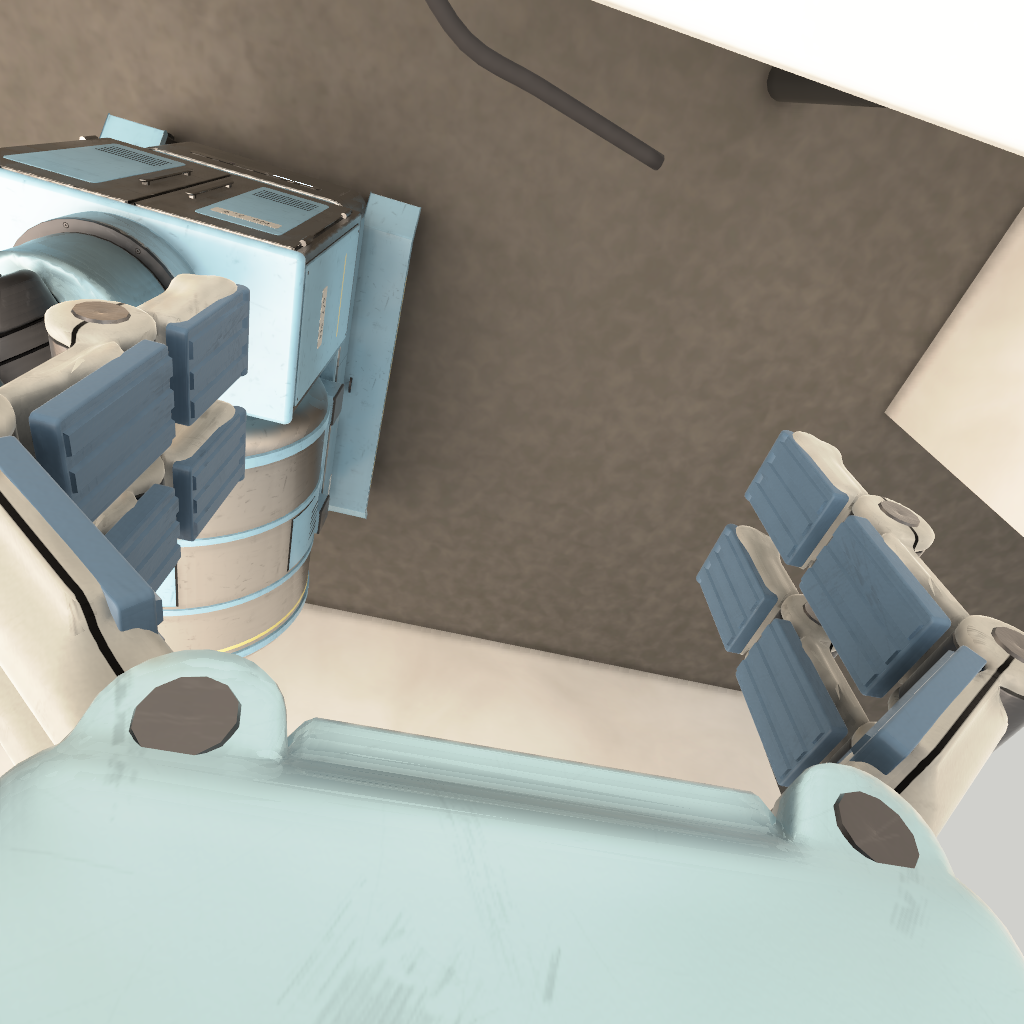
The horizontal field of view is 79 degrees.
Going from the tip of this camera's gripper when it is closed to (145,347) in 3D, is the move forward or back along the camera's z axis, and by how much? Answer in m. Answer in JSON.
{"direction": "back", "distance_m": 0.053}

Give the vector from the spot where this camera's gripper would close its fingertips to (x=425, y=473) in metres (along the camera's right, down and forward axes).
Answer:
(-0.219, -0.084, 1.426)

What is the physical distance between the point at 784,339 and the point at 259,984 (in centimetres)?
152.5

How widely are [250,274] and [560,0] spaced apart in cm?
77.5

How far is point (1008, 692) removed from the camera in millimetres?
88

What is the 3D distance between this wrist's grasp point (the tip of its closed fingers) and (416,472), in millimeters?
1448

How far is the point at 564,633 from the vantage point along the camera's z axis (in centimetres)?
189.2

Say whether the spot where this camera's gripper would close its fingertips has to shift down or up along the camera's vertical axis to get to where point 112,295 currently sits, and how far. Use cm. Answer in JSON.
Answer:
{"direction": "up", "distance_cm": 19.6}

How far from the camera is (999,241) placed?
4.099 ft

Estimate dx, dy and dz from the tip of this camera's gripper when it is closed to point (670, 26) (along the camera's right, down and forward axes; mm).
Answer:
(124, -361, 330)

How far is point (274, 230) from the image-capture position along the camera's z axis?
0.756 meters

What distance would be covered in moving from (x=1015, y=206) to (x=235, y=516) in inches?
60.79

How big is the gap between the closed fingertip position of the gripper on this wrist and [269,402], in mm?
742

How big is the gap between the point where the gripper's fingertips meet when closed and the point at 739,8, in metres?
0.504

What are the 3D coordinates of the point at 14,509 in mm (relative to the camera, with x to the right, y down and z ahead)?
(-50, 0, 63)

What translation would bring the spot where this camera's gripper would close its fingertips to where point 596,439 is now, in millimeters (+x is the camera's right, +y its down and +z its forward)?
(208, -163, 1366)

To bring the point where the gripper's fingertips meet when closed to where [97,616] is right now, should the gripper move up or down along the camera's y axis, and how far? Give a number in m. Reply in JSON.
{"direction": "down", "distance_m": 0.024}

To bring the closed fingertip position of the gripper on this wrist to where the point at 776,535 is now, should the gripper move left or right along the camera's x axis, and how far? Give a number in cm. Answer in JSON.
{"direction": "right", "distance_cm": 6.0}

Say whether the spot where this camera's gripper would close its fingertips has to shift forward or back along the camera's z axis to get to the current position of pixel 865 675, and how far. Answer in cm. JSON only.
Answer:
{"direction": "back", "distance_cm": 4.5}

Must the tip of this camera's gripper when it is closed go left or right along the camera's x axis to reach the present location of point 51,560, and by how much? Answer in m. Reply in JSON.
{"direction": "left", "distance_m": 0.042}
